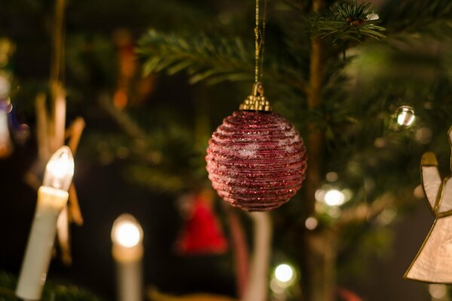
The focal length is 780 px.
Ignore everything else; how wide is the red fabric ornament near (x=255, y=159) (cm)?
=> 6 centimeters
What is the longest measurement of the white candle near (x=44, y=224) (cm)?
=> 9 centimeters
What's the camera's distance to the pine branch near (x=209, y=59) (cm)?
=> 50 centimeters
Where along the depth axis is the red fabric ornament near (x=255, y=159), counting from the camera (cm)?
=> 43 centimeters
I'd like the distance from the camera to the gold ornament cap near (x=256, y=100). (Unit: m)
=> 0.45 meters
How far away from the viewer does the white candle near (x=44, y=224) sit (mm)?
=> 458 millimeters
